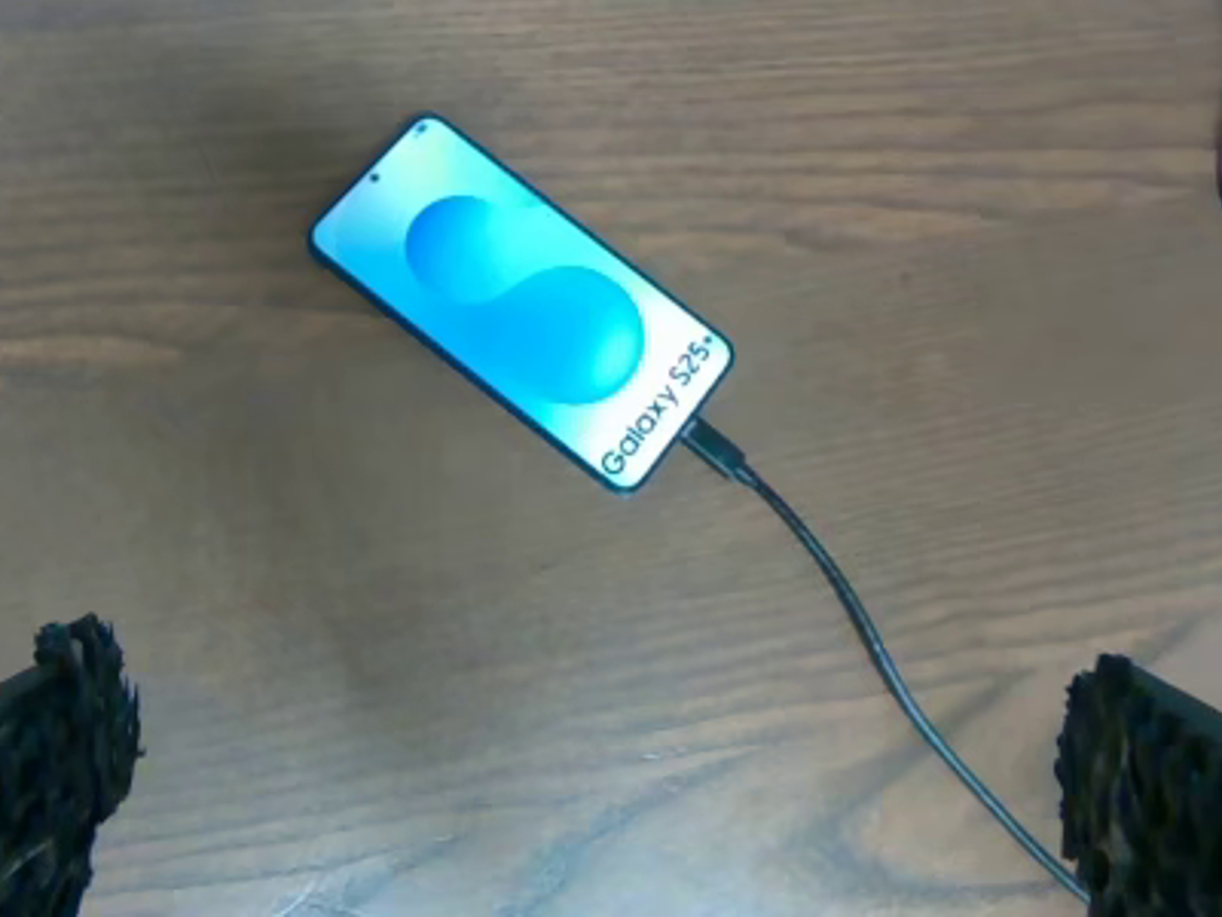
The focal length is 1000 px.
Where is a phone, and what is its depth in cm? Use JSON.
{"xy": [539, 310], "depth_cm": 37.6}
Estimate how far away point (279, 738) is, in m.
0.325
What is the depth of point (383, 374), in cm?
36.8
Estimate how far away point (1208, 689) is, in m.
0.385
